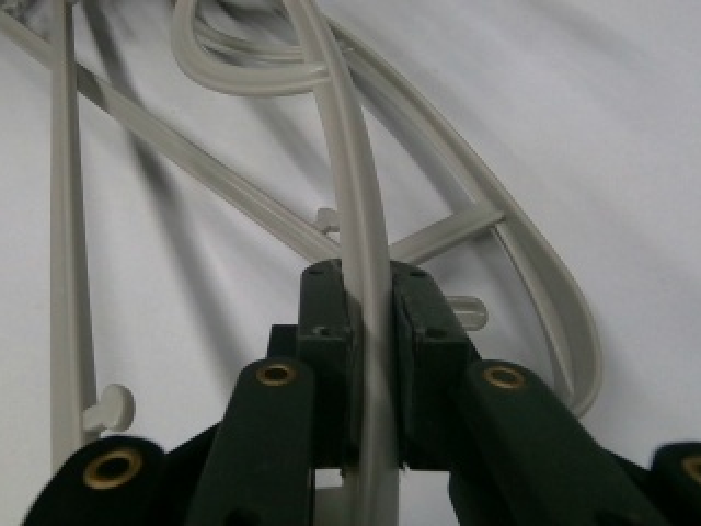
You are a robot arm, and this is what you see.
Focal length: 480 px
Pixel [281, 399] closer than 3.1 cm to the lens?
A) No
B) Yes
A
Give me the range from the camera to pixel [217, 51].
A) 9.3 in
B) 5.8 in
A
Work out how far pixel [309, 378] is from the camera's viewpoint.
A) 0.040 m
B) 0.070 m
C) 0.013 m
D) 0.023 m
B
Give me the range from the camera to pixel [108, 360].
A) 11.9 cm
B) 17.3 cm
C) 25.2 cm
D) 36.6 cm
B
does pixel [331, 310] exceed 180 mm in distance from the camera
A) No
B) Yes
A
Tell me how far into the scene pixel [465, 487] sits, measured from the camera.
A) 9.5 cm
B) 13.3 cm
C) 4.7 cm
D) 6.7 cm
D
